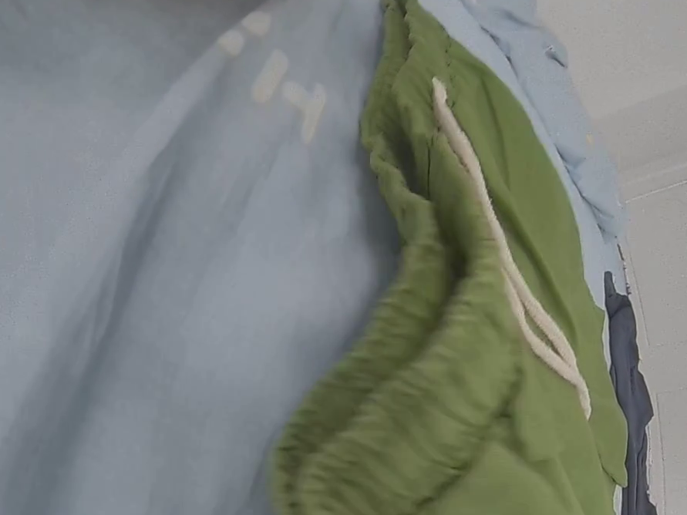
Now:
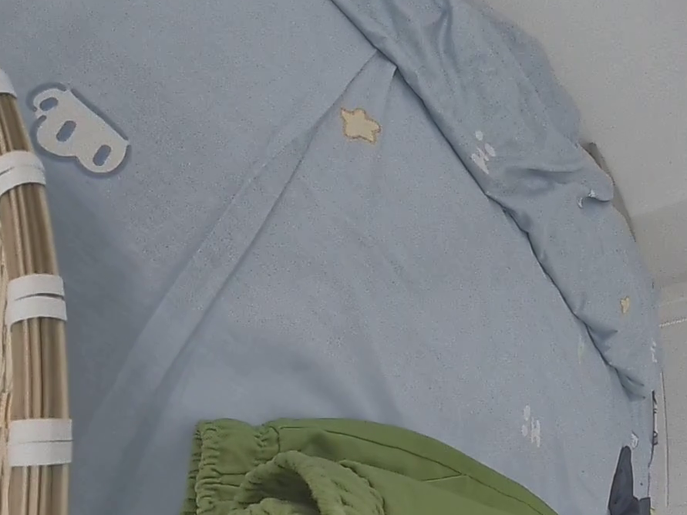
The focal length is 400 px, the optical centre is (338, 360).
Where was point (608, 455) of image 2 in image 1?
[596, 267]
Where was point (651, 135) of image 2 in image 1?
[597, 44]
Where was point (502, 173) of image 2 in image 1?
[486, 9]
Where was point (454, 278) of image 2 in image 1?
[470, 47]
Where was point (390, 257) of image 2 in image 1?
[433, 10]
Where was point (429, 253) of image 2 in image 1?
[452, 25]
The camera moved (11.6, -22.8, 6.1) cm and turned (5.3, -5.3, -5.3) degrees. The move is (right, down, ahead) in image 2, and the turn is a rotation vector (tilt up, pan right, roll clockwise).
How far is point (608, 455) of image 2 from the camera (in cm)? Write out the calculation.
Match in image 1: (596, 267)
Lens distortion: too large to triangulate
Depth by eye ≈ 54.2 cm
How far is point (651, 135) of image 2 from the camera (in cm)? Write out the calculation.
Match in image 1: (597, 44)
Lens distortion: too large to triangulate
Depth by eye ≈ 104.5 cm
